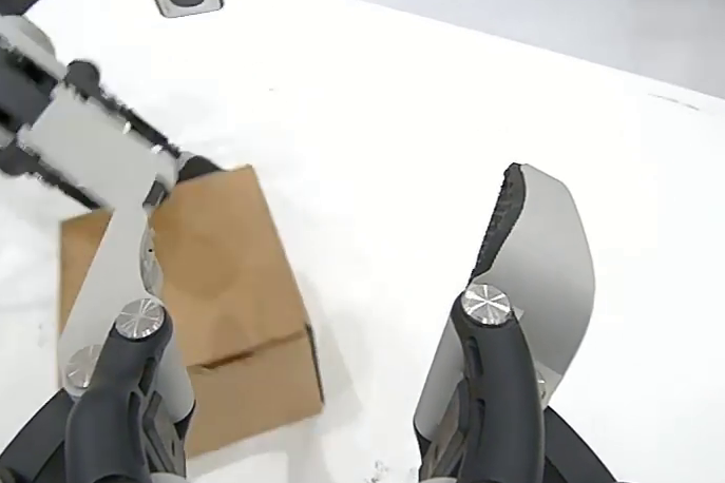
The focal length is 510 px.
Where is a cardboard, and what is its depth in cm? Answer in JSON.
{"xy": [243, 330], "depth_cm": 16.7}
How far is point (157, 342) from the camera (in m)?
0.084
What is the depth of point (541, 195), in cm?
8.9
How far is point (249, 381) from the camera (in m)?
0.178
